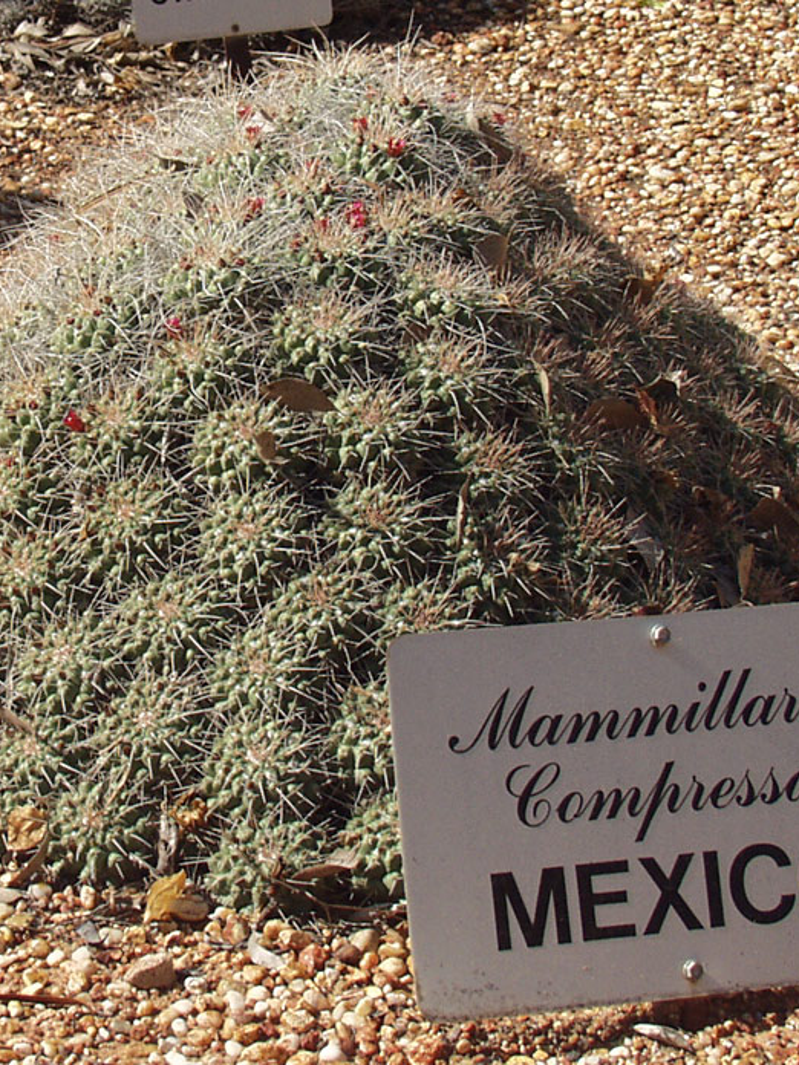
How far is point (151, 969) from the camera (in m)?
2.779
